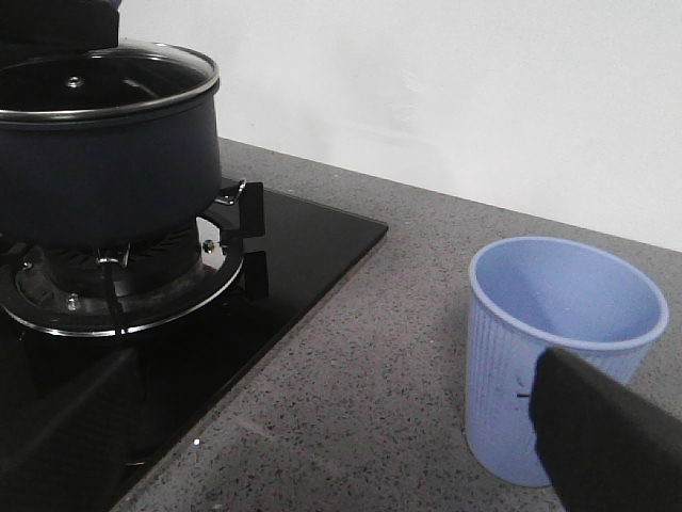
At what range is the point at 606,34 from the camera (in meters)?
0.427

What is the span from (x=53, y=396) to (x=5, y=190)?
0.886 ft

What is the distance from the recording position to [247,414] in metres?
0.303

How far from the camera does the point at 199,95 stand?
1.077 ft

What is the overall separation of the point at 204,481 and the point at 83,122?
7.77 inches

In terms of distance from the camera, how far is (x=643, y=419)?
0.249 feet

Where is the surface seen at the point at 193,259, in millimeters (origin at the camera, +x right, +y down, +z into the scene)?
(-117, 11, 403)

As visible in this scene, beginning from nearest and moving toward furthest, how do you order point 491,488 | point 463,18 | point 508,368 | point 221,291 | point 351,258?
point 508,368 < point 491,488 < point 221,291 < point 351,258 < point 463,18

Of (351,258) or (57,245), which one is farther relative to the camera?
(351,258)

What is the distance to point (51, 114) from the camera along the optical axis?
276 millimetres

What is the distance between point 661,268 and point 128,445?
46.4 centimetres

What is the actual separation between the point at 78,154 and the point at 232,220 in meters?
0.189

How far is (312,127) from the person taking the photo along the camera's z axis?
598mm

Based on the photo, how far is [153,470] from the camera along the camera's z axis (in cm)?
27.1

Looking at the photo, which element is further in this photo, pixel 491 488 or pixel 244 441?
pixel 244 441

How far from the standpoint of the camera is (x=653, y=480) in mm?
70

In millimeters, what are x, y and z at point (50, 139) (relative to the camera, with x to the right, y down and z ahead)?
(-158, -57, 282)

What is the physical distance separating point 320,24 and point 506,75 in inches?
7.70

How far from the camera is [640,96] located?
0.434 m

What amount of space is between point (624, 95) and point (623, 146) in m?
0.044

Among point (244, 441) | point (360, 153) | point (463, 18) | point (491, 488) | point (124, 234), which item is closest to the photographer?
point (491, 488)

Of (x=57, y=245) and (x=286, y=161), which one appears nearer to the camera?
(x=57, y=245)

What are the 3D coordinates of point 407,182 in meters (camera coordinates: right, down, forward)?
(0.069, -0.068, 0.576)
